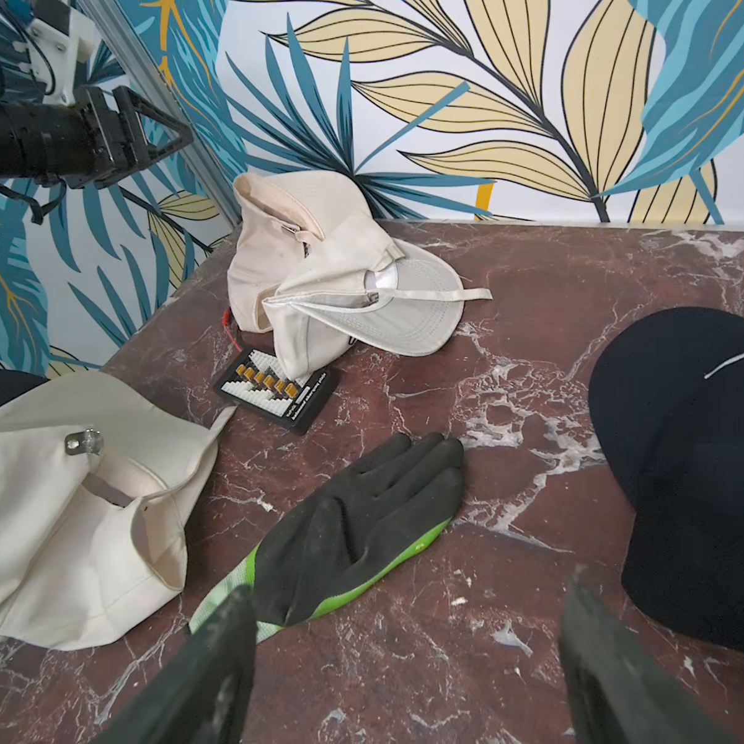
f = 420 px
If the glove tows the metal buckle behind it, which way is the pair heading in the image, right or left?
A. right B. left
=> A
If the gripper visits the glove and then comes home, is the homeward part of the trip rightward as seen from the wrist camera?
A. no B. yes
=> B
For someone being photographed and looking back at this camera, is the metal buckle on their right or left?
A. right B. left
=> A
